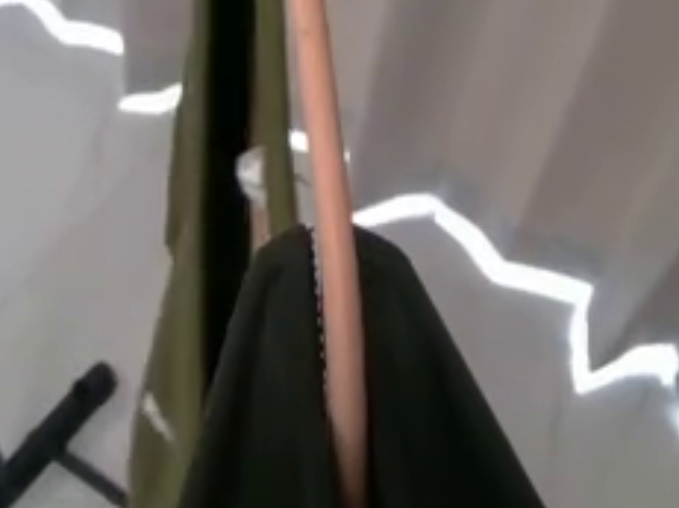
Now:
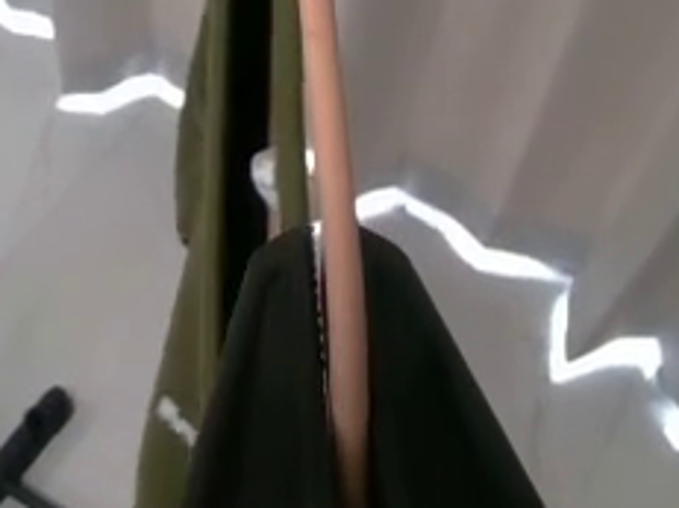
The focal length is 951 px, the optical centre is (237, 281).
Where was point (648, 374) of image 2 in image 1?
[665, 381]
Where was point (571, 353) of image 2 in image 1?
[594, 363]
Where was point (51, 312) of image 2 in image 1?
[98, 299]
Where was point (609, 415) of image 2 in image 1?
[627, 420]
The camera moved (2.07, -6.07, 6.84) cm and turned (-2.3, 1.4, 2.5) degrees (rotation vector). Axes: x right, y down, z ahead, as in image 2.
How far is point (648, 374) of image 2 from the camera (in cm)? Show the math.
Same point in image 1: (665, 381)
Lens distortion: small
Corrected for the turn = (665, 381) rotated by (2.3, -1.4, -2.5) degrees = (639, 324)
Parallax in y = 324 - 374 = -50 px
Pixels from centre = 324 - 281 = 43 px
Depth = (focal length · move down - pixels from centre · move ahead) / parallax = (951 · (-6.07) - 43 · 6.84) / (-50) = (-5772.57 - 294.12) / (-50) = -6066.69 / (-50) = 121.3 cm
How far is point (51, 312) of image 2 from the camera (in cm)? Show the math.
Same point in image 1: (98, 299)
Lens distortion: small
Corrected for the turn = (98, 299) rotated by (2.3, -1.4, -2.5) degrees = (74, 267)
Parallax in y = 267 - 312 = -45 px
Pixels from centre = 267 - 281 = -14 px
Depth = (focal length · move down - pixels from centre · move ahead) / parallax = (951 · (-6.07) - (-14) · 6.84) / (-45) = (-5772.57 - (-95.76)) / (-45) = -5676.81 / (-45) = 126.2 cm
